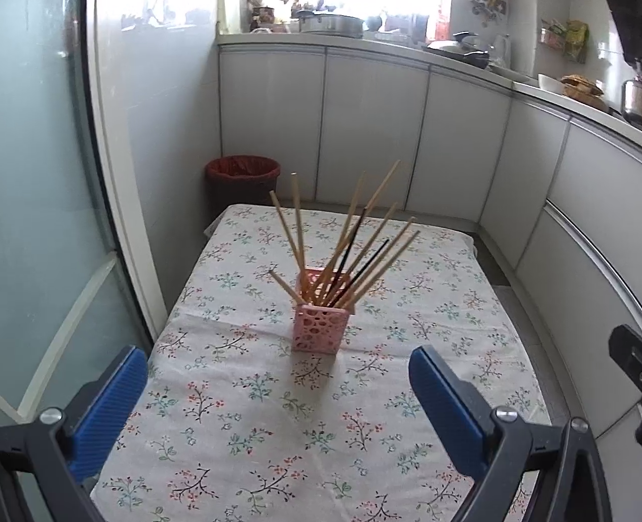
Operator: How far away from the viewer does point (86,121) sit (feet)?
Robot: The distance between the lens and point (86,121) is 0.8 ft.
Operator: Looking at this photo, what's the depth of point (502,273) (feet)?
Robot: The distance between the lens and point (502,273) is 3.9 ft.
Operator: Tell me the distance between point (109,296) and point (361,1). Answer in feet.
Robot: The distance of point (109,296) from point (361,1) is about 5.9 ft.
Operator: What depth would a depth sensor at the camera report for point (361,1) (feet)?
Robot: In camera coordinates, point (361,1) has a depth of 4.1 ft.
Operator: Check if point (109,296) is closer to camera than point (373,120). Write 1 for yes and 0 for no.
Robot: 1
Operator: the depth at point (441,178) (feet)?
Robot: Point (441,178) is at a depth of 4.1 ft.
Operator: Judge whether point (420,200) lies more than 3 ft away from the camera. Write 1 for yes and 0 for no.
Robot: 1
